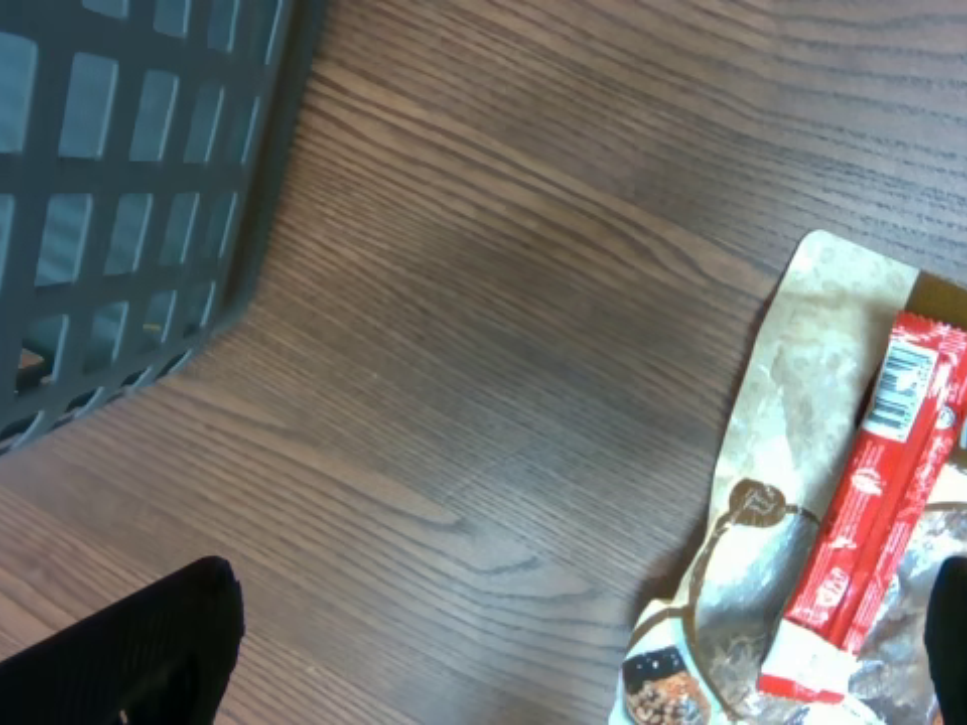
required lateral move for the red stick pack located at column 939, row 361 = right
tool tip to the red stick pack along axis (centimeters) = 12.3
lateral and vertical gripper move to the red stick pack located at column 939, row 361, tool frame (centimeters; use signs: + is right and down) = [12.2, 2.2]
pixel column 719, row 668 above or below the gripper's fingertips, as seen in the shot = below
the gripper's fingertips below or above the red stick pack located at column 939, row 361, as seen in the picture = below
